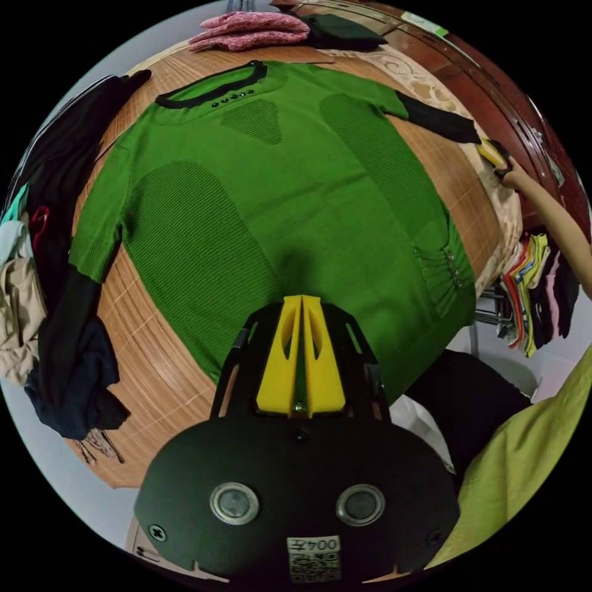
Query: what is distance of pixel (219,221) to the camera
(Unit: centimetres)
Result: 19.2 centimetres
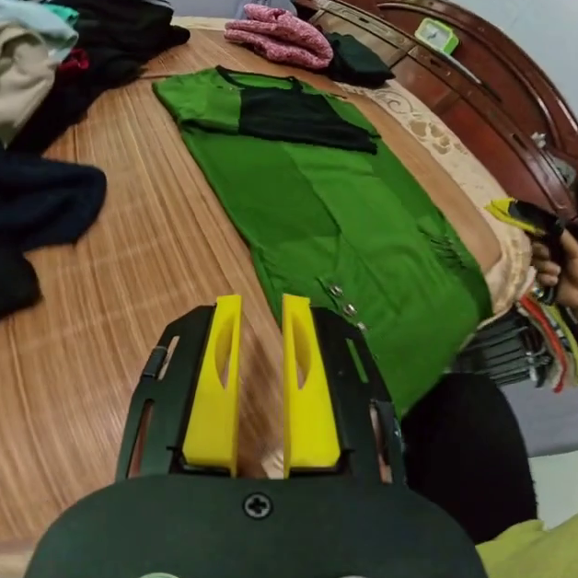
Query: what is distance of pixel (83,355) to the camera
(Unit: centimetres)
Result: 17.5 centimetres
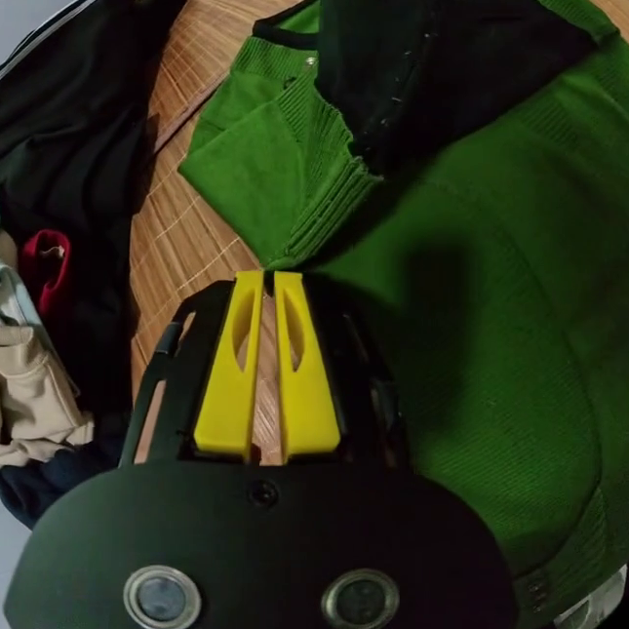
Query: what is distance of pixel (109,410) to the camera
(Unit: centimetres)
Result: 25.6 centimetres
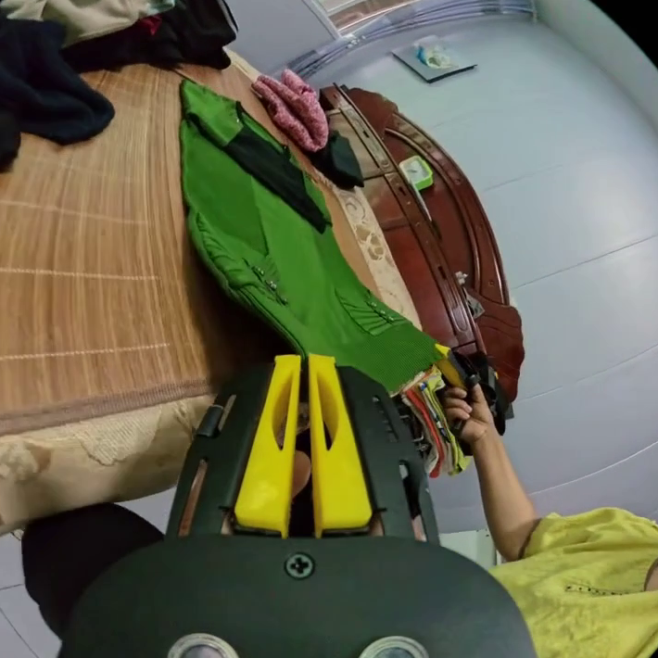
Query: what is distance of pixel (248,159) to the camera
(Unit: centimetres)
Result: 46.2 centimetres
